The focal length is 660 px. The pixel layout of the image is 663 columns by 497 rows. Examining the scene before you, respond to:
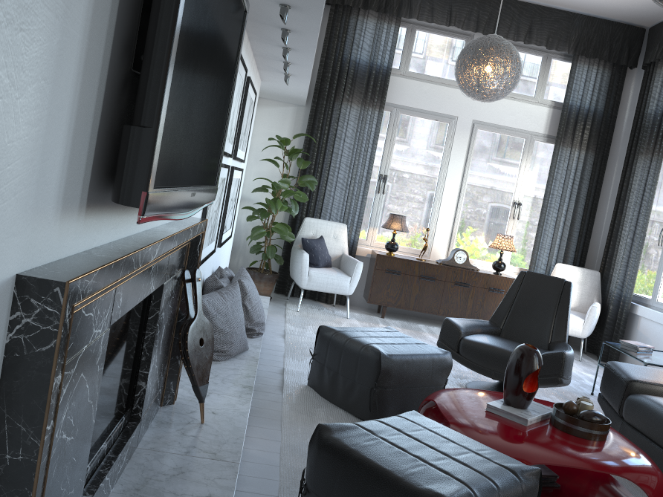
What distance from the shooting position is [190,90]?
1.53m

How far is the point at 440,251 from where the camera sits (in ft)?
22.2

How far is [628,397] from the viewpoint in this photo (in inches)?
143

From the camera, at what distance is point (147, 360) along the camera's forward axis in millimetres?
2208

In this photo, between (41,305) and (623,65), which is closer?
(41,305)

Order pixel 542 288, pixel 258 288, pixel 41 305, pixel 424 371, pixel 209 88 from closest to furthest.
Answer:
1. pixel 41 305
2. pixel 209 88
3. pixel 424 371
4. pixel 542 288
5. pixel 258 288

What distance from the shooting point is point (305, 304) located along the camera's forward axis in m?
6.28

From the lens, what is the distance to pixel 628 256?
6.13 metres

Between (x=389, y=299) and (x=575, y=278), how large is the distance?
190 cm

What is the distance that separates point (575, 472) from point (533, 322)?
149cm

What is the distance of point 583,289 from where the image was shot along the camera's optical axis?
21.3ft

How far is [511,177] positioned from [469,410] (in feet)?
14.2

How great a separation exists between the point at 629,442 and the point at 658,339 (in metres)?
3.15

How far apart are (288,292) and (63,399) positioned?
5.27m

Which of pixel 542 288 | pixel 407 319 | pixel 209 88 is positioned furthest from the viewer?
pixel 407 319

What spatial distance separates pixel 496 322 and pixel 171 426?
109 inches

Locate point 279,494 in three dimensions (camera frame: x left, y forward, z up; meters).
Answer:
(0.19, 2.43, -0.90)

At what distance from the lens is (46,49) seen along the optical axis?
3.15 feet

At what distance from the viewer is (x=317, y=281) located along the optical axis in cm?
588

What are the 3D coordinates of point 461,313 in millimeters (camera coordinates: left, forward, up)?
(-1256, 6342, -629)

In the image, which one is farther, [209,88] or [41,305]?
[209,88]

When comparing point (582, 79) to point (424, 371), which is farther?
point (582, 79)

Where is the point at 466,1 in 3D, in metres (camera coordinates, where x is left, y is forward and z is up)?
(-1.31, 6.36, 2.41)
